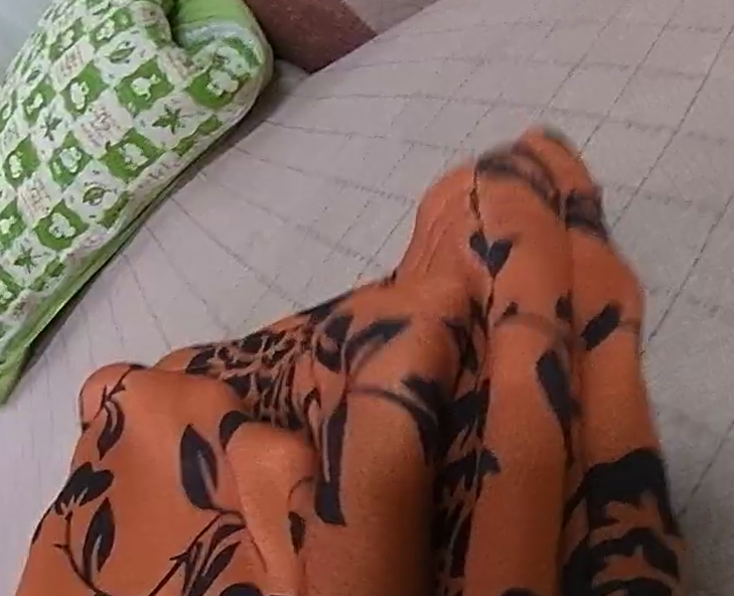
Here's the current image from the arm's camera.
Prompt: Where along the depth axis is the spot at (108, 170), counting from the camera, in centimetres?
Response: About 50.5 centimetres from the camera.

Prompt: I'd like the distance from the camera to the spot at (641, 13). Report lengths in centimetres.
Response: The spot at (641, 13) sits about 27.6 centimetres away.

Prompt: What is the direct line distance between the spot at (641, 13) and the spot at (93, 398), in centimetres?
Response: My estimate is 30.4 centimetres.

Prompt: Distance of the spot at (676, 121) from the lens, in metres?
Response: I'd say 0.215 metres.

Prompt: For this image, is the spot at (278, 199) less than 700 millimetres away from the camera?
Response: Yep

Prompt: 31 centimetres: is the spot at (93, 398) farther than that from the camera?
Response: Nope

